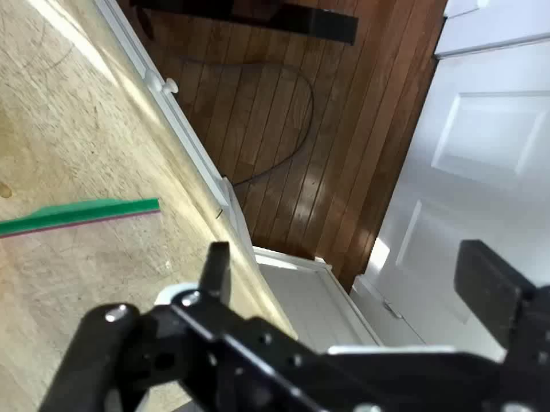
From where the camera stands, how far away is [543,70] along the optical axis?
0.987 metres

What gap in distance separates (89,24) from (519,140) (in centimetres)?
96.4

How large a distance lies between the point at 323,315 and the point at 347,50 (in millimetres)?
858

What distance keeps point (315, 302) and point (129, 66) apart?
0.879 meters

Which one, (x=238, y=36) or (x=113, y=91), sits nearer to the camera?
(x=113, y=91)

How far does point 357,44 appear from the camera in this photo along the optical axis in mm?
1391

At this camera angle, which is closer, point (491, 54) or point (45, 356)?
point (45, 356)

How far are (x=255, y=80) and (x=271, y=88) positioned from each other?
0.200 feet

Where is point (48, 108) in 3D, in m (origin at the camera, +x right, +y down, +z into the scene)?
(-0.223, -0.096, 0.410)

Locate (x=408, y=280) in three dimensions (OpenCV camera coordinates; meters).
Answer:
(0.411, 0.229, 1.301)

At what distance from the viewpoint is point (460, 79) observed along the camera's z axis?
1.304 meters

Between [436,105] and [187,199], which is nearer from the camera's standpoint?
[187,199]

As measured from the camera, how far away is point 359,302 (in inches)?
60.45

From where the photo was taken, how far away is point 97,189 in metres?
0.435

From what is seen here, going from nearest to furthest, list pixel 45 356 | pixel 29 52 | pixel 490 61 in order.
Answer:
1. pixel 29 52
2. pixel 45 356
3. pixel 490 61

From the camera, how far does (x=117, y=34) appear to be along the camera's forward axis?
1.420 ft

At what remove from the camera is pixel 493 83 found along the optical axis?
1.145m

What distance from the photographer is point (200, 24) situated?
4.281ft

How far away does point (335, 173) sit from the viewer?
4.894 feet

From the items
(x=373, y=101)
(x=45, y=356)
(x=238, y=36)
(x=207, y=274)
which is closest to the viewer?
(x=207, y=274)

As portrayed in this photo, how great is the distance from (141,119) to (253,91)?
0.999 meters

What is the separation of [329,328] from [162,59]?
95.0 centimetres

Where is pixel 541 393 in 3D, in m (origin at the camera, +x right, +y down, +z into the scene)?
(0.046, 0.033, 0.074)
